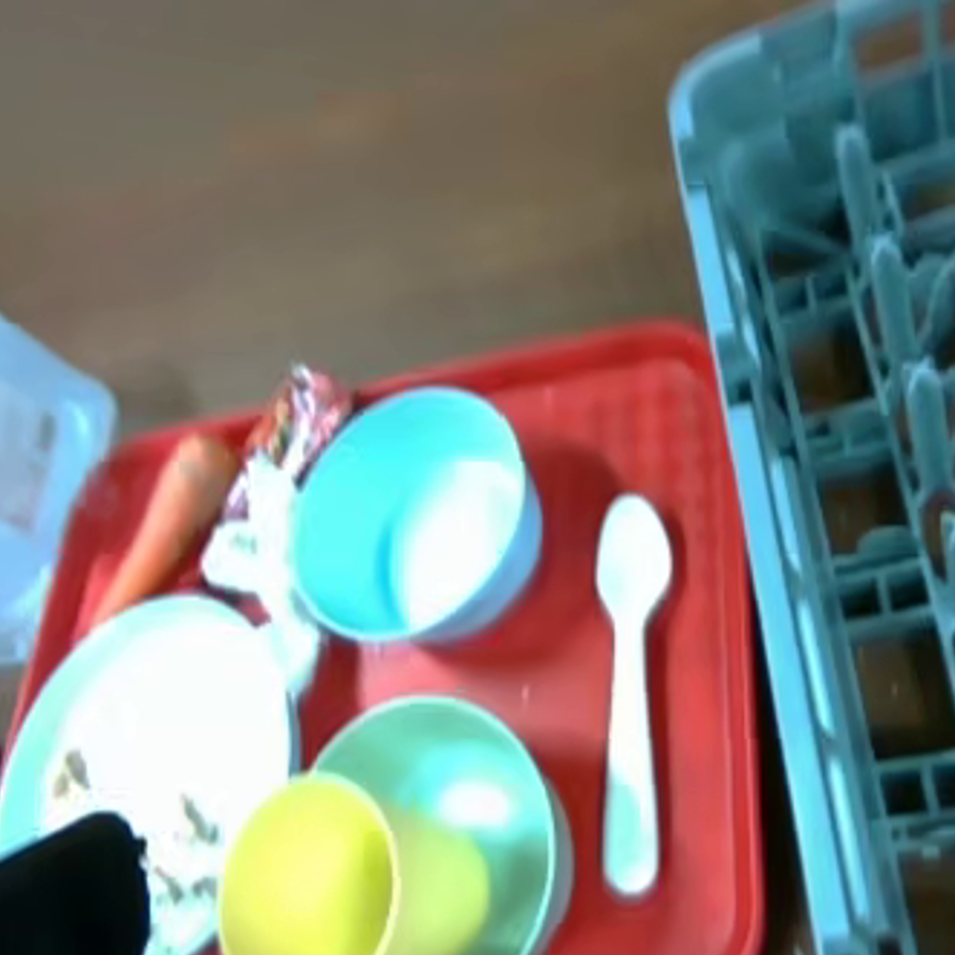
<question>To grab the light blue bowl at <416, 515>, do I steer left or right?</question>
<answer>left</answer>
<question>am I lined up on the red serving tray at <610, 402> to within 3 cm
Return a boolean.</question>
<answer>false</answer>
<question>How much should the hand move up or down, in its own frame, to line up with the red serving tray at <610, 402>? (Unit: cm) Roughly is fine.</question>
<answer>6 cm down</answer>
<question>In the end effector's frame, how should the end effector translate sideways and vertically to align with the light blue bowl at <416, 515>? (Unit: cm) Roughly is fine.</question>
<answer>9 cm left; 12 cm down</answer>
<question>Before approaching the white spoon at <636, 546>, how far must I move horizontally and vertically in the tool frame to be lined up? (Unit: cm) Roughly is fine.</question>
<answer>2 cm right; 11 cm down</answer>
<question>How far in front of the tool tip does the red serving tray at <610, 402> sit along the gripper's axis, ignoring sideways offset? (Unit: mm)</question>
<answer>~356 mm</answer>
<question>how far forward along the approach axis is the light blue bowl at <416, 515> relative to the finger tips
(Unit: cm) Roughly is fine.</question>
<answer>~35 cm</answer>
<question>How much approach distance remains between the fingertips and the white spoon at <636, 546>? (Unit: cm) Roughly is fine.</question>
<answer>~28 cm</answer>
